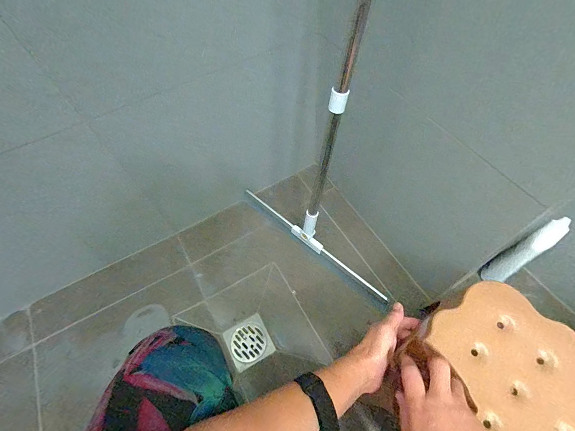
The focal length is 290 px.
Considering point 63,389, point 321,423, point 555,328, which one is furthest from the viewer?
point 63,389

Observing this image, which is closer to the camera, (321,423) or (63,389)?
(321,423)

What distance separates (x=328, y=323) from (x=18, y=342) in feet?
2.560

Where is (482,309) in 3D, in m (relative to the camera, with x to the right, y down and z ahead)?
(0.285, 0.138, 0.429)

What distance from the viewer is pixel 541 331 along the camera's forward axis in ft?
1.337

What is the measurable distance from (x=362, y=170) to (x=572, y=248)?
0.473 meters

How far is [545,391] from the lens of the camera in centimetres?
37.9

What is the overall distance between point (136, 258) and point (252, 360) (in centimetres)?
41.7

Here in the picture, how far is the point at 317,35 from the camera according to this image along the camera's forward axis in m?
0.605

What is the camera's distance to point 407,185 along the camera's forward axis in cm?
74.2

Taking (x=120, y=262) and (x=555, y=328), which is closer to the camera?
(x=555, y=328)

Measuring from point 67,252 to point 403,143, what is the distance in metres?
0.828

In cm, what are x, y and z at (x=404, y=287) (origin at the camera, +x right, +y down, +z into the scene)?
(29.1, 18.0, 72.7)

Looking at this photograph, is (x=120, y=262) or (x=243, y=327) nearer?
(x=243, y=327)

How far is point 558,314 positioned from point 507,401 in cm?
42.8

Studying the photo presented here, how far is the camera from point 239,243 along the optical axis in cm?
80.8

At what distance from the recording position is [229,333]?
0.708 metres

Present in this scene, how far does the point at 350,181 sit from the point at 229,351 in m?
0.524

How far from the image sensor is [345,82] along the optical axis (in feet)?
1.347

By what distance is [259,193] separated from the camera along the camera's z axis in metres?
0.904

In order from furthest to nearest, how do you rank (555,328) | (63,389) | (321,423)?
(63,389) > (555,328) > (321,423)

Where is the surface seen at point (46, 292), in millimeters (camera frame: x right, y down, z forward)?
(-616, 198, 751)

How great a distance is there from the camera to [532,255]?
0.583 meters
